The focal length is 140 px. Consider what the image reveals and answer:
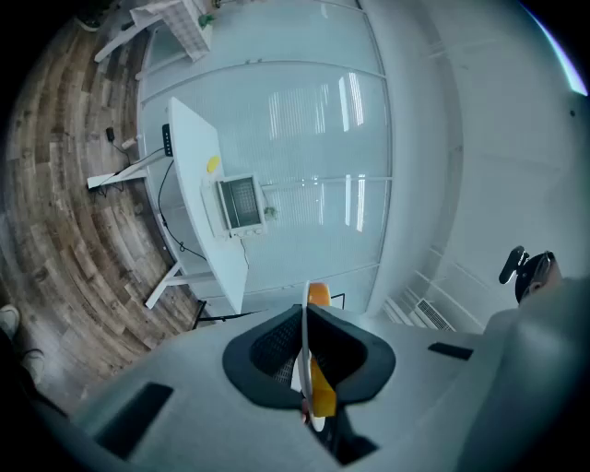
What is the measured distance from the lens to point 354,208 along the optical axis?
4.408ft

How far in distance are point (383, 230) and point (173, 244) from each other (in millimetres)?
2311

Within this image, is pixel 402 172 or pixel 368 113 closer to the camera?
pixel 368 113

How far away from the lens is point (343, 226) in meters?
1.401

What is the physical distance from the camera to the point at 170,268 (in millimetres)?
1052

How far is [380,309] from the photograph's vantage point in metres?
2.306

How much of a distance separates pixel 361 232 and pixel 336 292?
2.971ft

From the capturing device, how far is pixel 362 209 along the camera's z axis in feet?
4.483

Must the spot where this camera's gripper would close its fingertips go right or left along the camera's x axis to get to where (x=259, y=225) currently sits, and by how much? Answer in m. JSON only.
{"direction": "left", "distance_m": 0.275}

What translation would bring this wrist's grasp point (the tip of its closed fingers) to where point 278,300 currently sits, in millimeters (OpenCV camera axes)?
(-258, 758, 1539)

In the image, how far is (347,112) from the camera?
93.7cm

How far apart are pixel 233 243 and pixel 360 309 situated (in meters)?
2.318

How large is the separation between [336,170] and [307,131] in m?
0.409

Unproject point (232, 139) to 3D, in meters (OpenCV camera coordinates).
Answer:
(-0.509, -0.744, 0.892)

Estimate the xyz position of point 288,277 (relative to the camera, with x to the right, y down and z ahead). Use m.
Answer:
(-0.120, 0.468, 1.529)

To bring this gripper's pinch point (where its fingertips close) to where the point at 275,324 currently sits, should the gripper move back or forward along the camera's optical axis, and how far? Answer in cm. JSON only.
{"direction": "back", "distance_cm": 3.9}

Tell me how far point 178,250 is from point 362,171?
6.425 ft

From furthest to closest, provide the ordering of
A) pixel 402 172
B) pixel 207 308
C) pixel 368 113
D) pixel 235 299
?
pixel 207 308, pixel 402 172, pixel 368 113, pixel 235 299

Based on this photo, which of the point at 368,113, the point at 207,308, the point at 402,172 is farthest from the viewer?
the point at 207,308

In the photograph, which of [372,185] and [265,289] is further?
[265,289]

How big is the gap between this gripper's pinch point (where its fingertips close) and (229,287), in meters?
0.806

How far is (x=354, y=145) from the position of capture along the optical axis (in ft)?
3.529

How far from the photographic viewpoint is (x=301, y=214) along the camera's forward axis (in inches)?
49.76

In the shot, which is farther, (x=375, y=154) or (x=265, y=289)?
(x=265, y=289)

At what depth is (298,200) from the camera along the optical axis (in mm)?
1205

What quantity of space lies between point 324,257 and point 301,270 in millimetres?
286

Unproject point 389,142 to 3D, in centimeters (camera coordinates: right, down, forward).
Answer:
(91.6, -94.4, 110.3)
